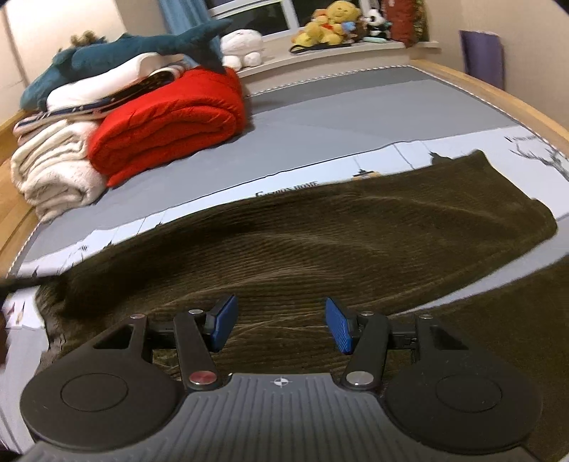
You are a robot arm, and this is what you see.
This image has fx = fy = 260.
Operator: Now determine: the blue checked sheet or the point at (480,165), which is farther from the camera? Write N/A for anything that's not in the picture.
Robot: N/A
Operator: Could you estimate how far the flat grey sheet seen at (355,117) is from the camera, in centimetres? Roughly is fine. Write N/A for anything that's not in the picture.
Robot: Around 67 cm.
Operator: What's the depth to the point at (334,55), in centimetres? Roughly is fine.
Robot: Around 103 cm.
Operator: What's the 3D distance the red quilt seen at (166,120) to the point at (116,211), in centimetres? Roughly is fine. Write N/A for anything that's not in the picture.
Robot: Around 31 cm.
